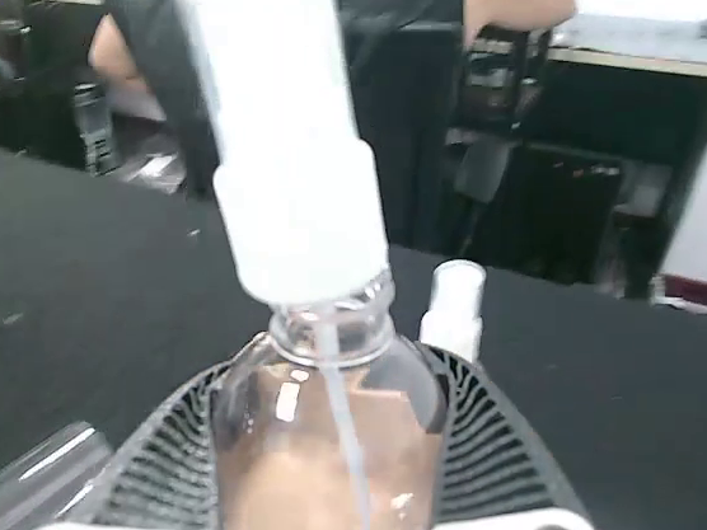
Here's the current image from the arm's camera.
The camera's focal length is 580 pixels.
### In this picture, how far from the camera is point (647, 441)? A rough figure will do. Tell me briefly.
Approximately 13 inches.

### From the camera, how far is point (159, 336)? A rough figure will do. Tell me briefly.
It's 15 inches away.

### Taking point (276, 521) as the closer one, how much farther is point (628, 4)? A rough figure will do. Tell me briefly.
Something like 54 inches.

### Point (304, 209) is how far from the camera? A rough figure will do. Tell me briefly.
4 inches from the camera.

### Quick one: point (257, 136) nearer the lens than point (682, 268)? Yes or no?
yes

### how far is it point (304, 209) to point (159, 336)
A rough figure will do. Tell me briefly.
Just about 13 inches.

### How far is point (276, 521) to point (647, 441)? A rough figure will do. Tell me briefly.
Approximately 11 inches.

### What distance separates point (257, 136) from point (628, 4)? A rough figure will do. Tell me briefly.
Around 67 inches, point to point.

